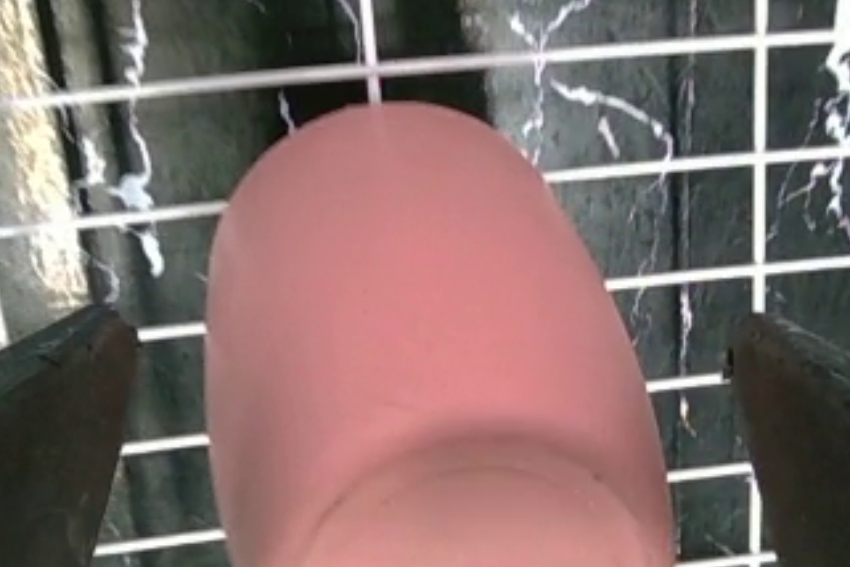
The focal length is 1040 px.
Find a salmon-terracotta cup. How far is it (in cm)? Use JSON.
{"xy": [443, 504], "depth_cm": 12.0}
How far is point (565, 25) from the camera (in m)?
0.261
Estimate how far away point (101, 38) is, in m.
0.246
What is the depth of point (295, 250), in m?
0.161
